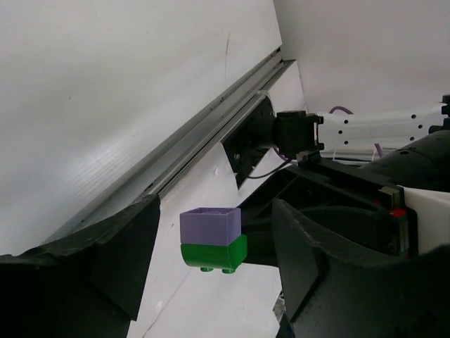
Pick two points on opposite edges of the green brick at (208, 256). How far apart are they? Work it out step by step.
Real size ≈ 4.3 cm
Opposite edges: (184, 260), (247, 250)
Size in the image = √((247 - 184)² + (260 - 250)²) = 64 px
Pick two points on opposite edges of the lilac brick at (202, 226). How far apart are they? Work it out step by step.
Real size ≈ 3.9 cm
Opposite edges: (180, 226), (240, 226)
Size in the image = 240 - 180 = 60 px
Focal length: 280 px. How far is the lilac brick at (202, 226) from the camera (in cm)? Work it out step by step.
Distance from the camera = focal length × real size / size in the image = 280 × 3.9 / 60 = 18.2 cm
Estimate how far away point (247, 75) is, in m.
0.592
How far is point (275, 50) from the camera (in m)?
0.692
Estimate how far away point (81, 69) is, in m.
0.306
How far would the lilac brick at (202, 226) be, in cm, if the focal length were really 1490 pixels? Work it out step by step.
Distance from the camera = focal length × real size / size in the image = 1490 × 3.9 / 60 = 96.8 cm
